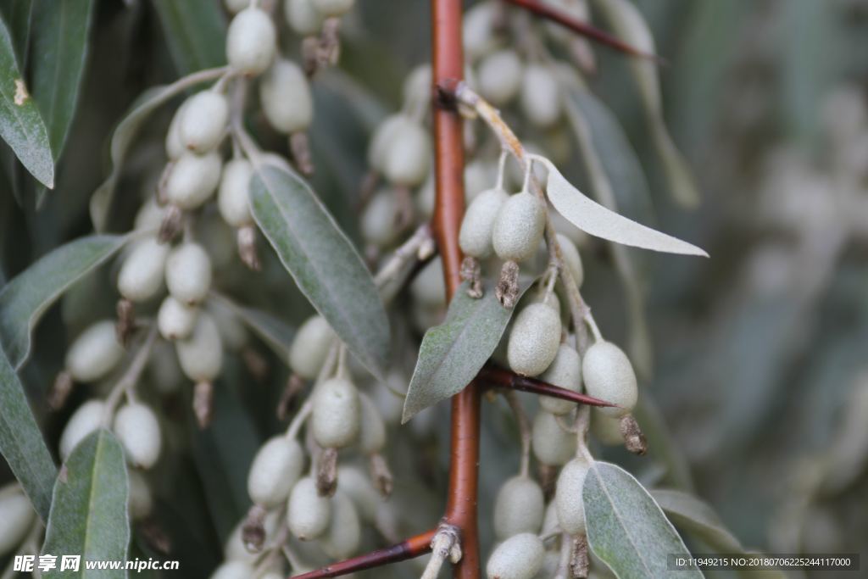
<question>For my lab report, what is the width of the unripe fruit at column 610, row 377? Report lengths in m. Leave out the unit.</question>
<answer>0.007</answer>
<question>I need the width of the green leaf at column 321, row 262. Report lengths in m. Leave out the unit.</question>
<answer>0.010</answer>
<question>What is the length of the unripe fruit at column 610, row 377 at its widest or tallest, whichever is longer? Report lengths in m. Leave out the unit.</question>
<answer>0.011</answer>
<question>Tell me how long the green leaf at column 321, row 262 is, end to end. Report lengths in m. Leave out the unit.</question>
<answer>0.037</answer>
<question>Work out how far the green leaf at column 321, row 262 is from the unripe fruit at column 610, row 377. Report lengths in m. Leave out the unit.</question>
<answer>0.051</answer>
